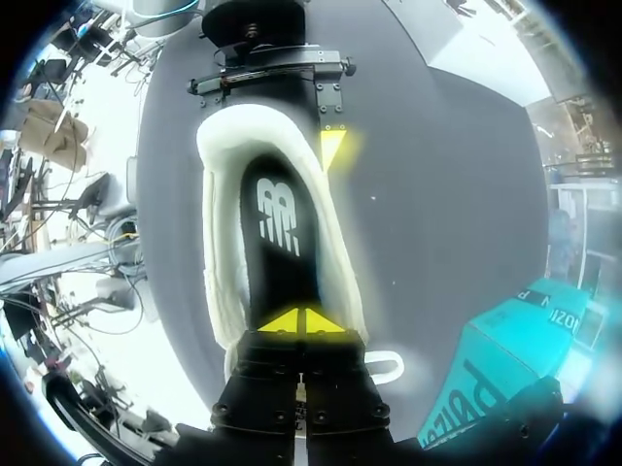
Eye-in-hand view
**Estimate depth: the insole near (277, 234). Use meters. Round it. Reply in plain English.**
0.15 m.

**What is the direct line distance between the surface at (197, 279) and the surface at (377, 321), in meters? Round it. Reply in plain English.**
0.20 m or so.

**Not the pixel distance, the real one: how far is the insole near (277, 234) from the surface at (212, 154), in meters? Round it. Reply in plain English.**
Just about 0.08 m.

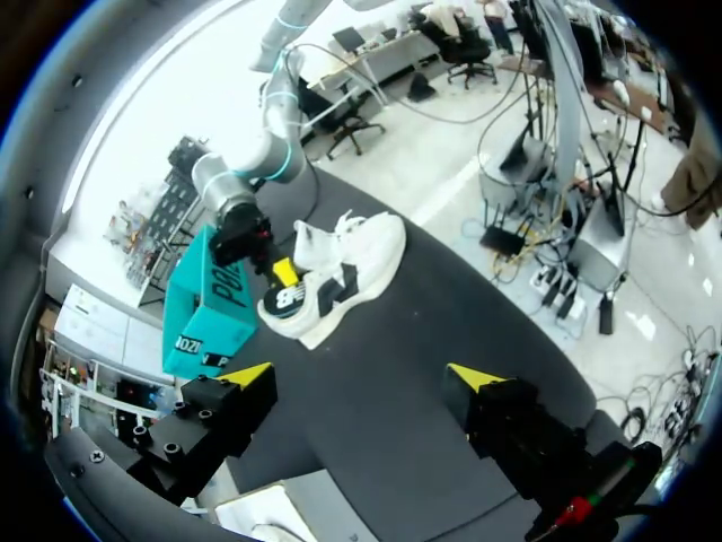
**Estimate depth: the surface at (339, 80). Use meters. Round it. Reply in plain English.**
2.11 m.

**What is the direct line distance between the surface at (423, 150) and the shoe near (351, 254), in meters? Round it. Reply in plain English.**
1.72 m or so.

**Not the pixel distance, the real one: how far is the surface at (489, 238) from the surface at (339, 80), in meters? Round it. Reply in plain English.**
Just about 2.57 m.

